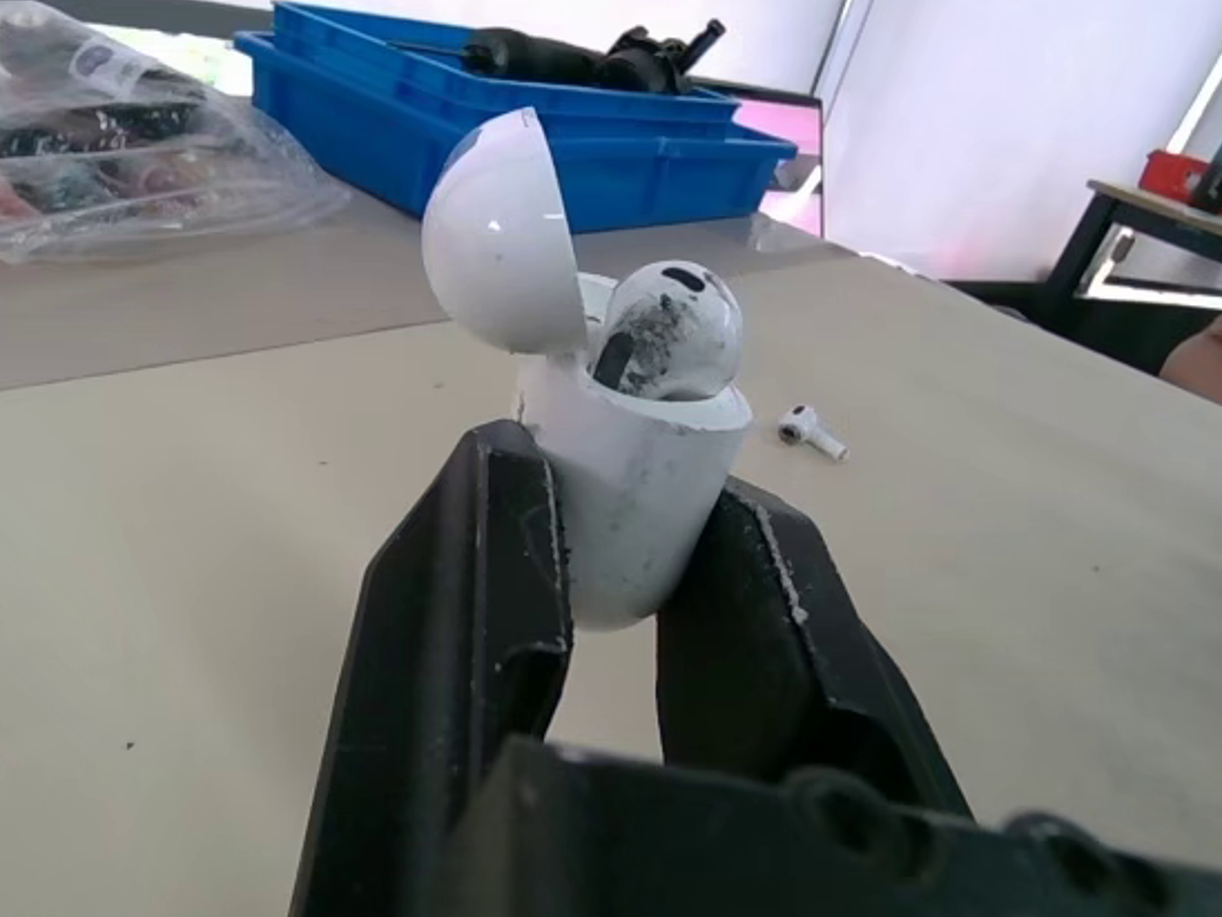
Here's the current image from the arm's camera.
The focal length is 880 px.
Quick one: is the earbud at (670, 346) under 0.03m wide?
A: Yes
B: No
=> A
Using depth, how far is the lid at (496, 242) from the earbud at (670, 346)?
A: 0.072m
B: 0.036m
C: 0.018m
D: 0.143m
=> C
